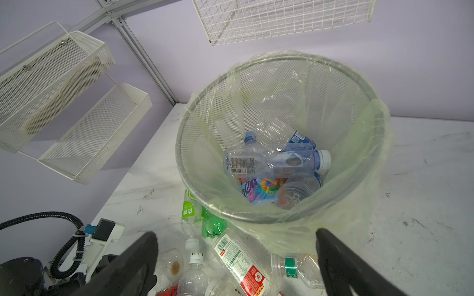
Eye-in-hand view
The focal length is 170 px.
Determine whether the white cap located at (191, 245) is within 25in of the end-effector fingertips. Answer yes or no.

yes

How far away from the fingertips is the pale green label located at (290, 261)? Answer in a sentence.

The gap from the gripper tips to the pale green label located at (290, 261) is around 12.0in.

Which way, and how far, should the hand shift sideways to be centered on the green bottle located at (214, 225)? Answer in a sentence.

Laterally, the green bottle located at (214, 225) lies away from the gripper tips by 1.7in to the left.

how far do I still have to push forward to be even with the green bottle located at (214, 225)
Answer in a sentence.

Projected onto the approach axis, the distance from the fingertips to the green bottle located at (214, 225) comes to 8.4in.

